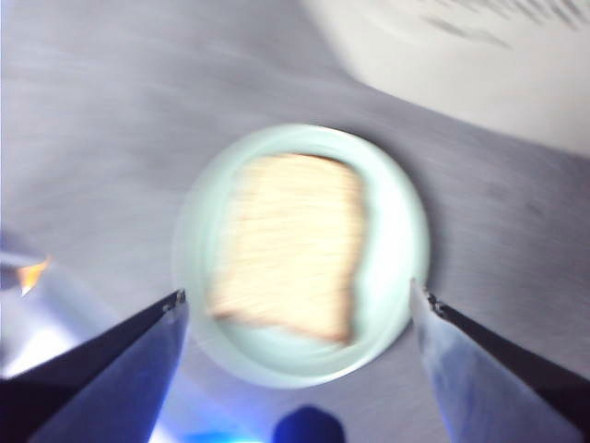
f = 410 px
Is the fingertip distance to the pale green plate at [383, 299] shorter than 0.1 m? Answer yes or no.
no
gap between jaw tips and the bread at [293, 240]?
It's 7 in.
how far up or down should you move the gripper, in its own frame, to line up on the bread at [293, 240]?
Go 2 in down.
